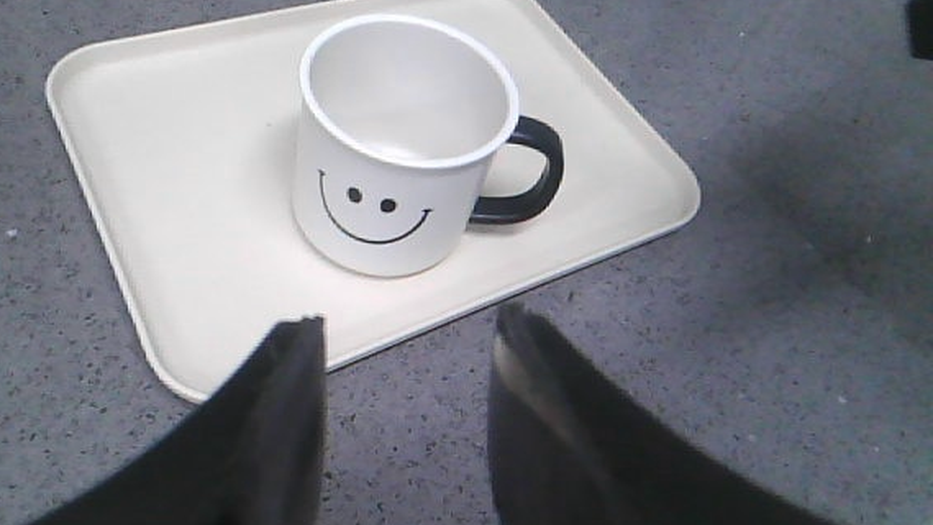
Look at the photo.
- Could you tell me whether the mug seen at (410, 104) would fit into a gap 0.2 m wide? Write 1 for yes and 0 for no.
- 1
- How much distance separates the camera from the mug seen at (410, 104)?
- 0.388 m
